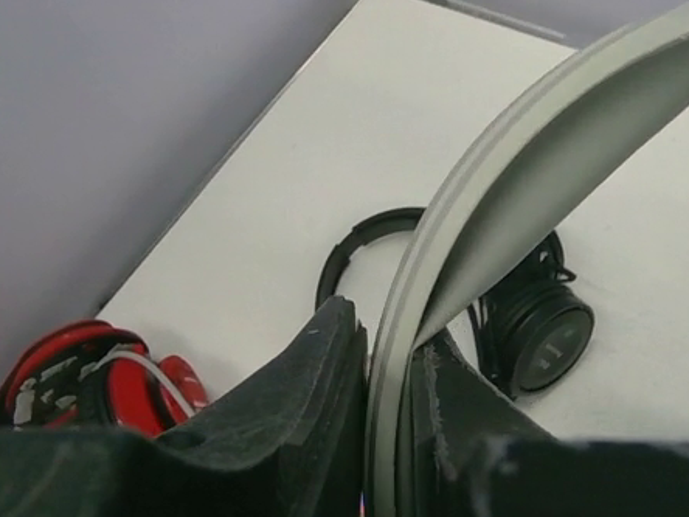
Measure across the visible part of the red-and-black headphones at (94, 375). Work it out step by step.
True span ~ 11.1 cm
Endpoints: (11, 371), (200, 382)
Span in pixels = sqrt((200 - 11)**2 + (382 - 371)**2) = 189 px
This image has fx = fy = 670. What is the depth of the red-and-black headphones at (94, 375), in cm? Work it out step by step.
Depth = focal length * true span / span in pixels = 670 * 11.1 / 189 = 39.3 cm
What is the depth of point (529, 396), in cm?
42.6
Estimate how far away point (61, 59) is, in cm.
43.2
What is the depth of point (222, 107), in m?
0.58
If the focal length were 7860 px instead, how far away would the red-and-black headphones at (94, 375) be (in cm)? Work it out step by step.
Depth = focal length * true span / span in pixels = 7860 * 11.1 / 189 = 461.6 cm
